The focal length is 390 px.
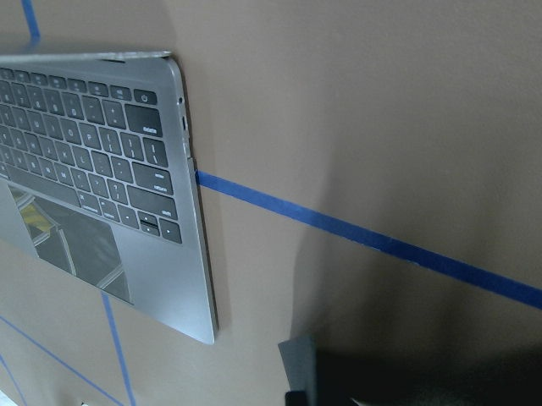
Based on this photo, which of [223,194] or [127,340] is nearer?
[223,194]

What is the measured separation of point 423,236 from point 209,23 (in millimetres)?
138

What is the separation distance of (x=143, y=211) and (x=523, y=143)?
21.6 centimetres

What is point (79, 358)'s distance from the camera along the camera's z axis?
1.642 ft

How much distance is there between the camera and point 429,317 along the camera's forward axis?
0.636ft

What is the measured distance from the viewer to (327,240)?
20.5 cm

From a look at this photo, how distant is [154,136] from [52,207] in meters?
0.16

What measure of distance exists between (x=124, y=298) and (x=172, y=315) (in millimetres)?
58

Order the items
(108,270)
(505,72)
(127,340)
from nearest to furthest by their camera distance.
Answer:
(505,72) → (108,270) → (127,340)

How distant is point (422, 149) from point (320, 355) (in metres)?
0.15

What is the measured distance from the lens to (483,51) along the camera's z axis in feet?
0.43

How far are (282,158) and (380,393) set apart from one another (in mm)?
158

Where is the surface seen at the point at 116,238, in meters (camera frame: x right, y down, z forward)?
(-0.117, 0.028, 0.295)

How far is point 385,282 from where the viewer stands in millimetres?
198

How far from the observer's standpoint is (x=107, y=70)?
8.50 inches

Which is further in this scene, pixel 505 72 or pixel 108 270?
pixel 108 270

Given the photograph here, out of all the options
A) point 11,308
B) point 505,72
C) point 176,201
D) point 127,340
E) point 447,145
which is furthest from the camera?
point 11,308

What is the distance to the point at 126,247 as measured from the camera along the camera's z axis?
0.967ft

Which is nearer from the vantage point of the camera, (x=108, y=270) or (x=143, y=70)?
(x=143, y=70)

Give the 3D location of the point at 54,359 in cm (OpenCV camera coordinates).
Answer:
(-31.2, 22.9, 56.1)

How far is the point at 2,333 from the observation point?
25.31 inches

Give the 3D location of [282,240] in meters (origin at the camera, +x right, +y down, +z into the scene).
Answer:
(0.006, 0.022, 0.221)

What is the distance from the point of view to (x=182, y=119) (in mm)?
209
